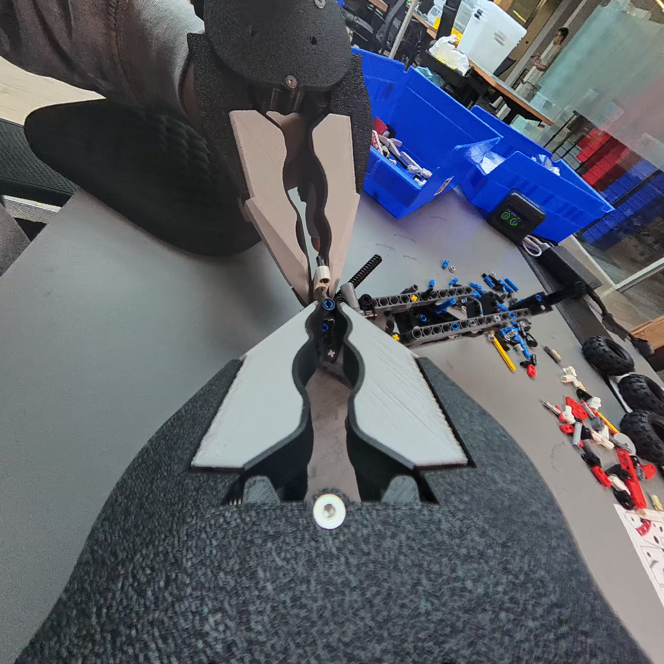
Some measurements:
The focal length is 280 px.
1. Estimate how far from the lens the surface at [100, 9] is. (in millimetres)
175 mm or so.
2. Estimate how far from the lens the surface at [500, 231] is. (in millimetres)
516 mm or so.
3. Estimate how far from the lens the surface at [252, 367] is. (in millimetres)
92 mm or so.
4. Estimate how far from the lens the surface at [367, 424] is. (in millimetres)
73 mm or so.
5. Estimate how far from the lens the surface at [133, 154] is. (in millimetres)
216 mm or so.
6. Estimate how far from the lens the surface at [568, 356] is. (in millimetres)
359 mm or so.
